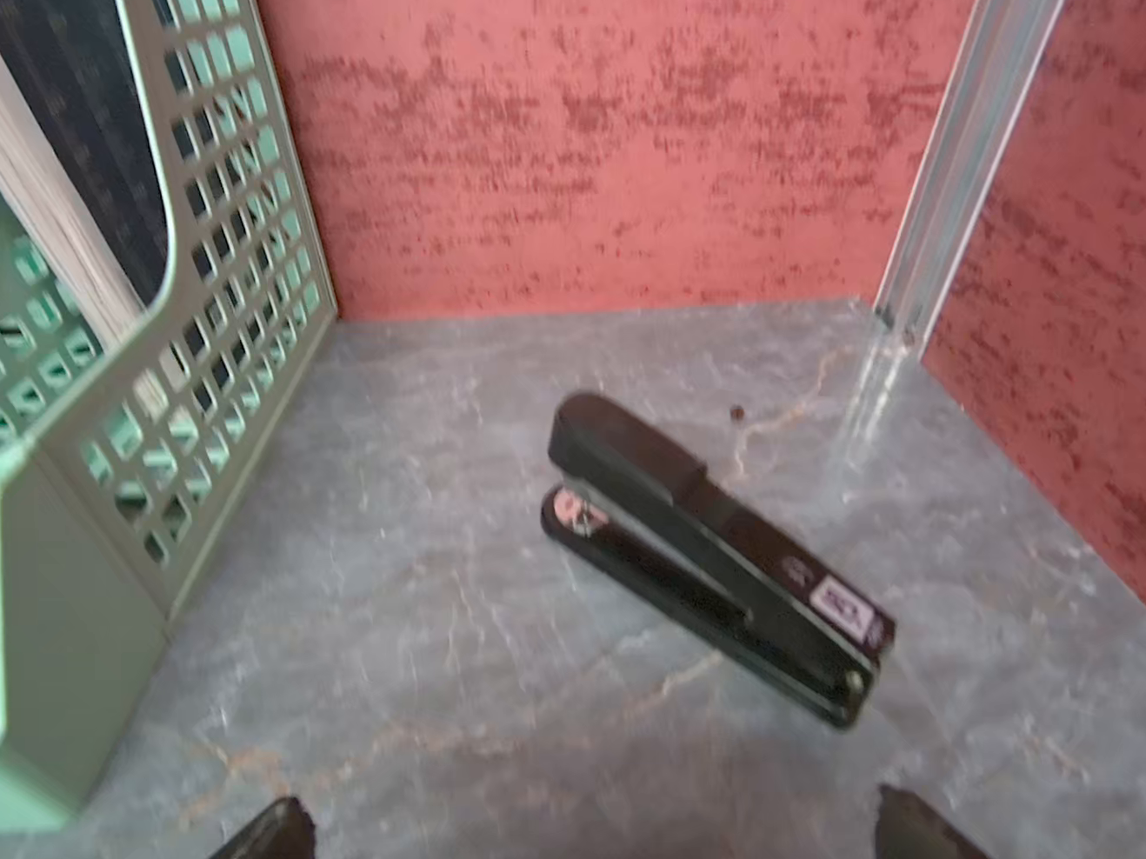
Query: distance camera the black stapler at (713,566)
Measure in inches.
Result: 8.4 inches
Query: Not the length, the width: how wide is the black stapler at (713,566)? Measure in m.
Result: 0.052 metres
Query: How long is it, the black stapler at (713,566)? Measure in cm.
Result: 14.1 centimetres
